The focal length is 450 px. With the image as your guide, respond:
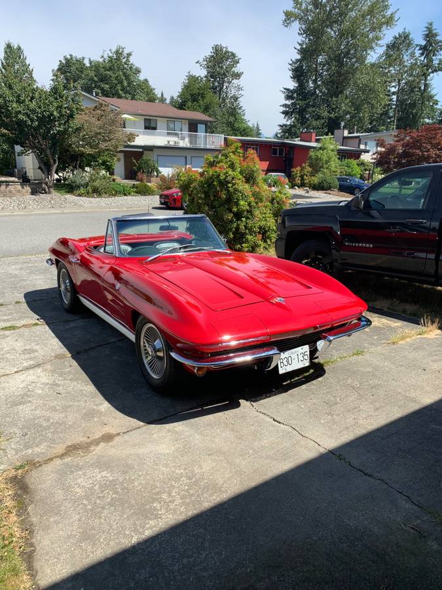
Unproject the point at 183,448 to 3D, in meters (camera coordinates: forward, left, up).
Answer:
(2.99, 0.26, -1.03)

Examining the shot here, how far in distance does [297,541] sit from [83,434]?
5.49 feet

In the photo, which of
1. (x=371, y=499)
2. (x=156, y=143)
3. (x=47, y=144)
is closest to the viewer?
(x=371, y=499)

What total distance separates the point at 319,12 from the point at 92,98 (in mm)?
34727

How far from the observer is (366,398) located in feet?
12.1

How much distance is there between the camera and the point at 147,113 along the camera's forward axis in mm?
42281

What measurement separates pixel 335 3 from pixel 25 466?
67.3 meters

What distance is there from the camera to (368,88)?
59.0 metres

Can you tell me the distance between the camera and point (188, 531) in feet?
7.47

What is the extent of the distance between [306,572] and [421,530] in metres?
0.69

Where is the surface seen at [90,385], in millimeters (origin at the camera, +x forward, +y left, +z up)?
(3889, 1138, -792)

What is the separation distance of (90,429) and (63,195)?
73.5 feet

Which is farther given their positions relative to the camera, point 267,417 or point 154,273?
point 154,273

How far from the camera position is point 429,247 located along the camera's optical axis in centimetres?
555

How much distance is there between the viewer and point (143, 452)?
2.95 meters

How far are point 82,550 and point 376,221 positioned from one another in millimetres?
5310

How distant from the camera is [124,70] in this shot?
67562 millimetres

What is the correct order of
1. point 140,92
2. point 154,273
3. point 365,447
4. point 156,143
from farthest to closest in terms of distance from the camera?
point 140,92 → point 156,143 → point 154,273 → point 365,447

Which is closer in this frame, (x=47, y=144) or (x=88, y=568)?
(x=88, y=568)

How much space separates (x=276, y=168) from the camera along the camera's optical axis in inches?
1916

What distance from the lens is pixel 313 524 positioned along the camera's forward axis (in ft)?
7.59

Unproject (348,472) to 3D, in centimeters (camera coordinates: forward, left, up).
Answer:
(273, -78, -109)

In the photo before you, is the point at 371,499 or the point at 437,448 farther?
the point at 437,448
